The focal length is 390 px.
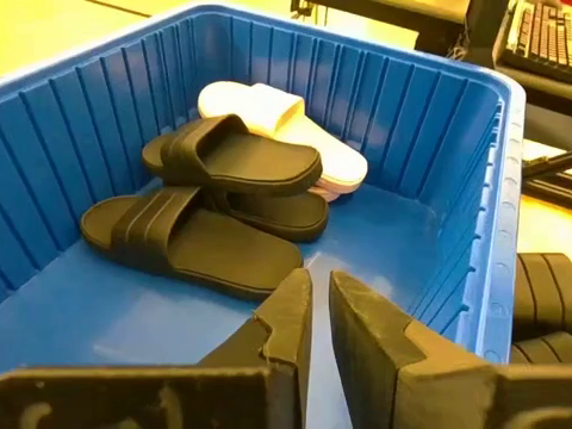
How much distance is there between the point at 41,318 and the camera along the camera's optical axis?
0.388 m

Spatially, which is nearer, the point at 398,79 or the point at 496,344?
the point at 496,344

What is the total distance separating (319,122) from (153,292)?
1.071 feet

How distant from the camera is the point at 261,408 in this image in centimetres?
3.5

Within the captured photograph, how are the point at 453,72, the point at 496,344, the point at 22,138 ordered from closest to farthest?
1. the point at 496,344
2. the point at 22,138
3. the point at 453,72

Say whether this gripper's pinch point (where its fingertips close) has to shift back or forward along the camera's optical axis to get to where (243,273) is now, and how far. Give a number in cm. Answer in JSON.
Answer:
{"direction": "forward", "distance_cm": 30.9}

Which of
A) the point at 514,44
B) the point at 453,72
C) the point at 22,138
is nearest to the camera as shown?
the point at 22,138

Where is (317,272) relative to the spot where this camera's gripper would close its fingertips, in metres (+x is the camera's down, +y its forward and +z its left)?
(0.049, 0.355, -0.028)

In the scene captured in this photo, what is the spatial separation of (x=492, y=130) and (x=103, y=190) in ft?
1.426

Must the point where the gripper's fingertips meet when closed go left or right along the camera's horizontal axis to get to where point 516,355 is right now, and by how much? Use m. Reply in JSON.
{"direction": "right", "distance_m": 0.206}

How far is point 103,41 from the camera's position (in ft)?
1.349

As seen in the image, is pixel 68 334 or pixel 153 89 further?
pixel 153 89

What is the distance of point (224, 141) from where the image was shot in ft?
1.531

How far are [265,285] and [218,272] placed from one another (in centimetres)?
5.3

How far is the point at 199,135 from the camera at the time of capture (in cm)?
43.6

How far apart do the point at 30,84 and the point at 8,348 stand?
0.819 feet

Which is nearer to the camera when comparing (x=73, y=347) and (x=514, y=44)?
(x=73, y=347)

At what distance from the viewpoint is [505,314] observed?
0.698 ft

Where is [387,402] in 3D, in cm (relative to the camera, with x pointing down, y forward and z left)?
(3.1, 6.2, -1.7)

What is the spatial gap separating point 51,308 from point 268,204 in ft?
0.870

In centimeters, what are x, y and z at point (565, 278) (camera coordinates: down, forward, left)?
(7.0, 41.7, -30.5)

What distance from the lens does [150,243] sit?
40.6 centimetres

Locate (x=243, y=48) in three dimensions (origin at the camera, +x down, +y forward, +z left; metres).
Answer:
(-0.236, 0.549, 0.060)

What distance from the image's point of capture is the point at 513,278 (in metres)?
0.233

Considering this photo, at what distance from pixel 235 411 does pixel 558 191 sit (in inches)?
28.27

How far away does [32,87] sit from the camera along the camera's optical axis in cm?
35.0

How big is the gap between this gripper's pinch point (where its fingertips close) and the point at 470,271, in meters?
0.180
